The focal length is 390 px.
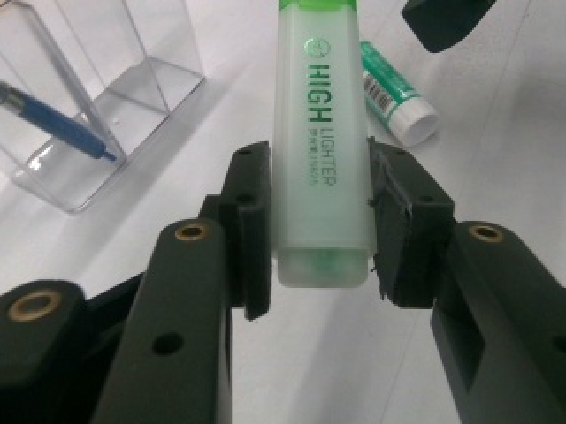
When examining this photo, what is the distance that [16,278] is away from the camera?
19.4 centimetres

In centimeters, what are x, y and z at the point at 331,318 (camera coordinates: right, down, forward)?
(2.2, 4.8, 17.3)

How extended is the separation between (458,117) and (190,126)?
0.17m

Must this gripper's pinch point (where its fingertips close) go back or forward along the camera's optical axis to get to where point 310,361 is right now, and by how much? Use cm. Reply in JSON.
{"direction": "forward", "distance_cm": 5.7}

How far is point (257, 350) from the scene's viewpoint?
16.8 cm

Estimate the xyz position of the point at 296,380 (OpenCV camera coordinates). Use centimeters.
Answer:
(0.6, 7.1, 16.1)

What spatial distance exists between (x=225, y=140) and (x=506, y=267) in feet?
0.63

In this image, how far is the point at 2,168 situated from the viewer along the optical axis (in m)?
0.21

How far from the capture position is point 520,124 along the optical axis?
0.746 ft

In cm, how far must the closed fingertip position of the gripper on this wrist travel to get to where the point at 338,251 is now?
3.2

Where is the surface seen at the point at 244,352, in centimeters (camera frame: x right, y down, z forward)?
(-1.6, 6.2, 16.8)

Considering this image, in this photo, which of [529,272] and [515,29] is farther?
[515,29]

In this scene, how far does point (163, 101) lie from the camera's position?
235 millimetres

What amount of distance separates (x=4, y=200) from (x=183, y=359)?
8.97 inches

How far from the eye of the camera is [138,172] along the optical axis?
0.740 feet

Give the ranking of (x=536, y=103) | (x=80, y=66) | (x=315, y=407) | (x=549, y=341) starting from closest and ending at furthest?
(x=549, y=341)
(x=315, y=407)
(x=80, y=66)
(x=536, y=103)

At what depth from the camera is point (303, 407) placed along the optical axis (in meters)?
0.15

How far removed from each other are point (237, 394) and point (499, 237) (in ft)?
0.41

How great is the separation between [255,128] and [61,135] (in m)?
0.10

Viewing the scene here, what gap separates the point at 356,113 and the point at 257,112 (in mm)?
164

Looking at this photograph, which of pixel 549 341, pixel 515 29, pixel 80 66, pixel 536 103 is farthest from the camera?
pixel 515 29

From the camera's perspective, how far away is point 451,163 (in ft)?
0.71

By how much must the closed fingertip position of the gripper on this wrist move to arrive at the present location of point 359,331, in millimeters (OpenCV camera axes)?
(27, 58, 62)

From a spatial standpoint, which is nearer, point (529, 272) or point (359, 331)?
point (529, 272)

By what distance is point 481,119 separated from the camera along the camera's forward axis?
0.760 ft

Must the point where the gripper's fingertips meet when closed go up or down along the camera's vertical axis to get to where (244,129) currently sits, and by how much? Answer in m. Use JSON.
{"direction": "up", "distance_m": 0.046}
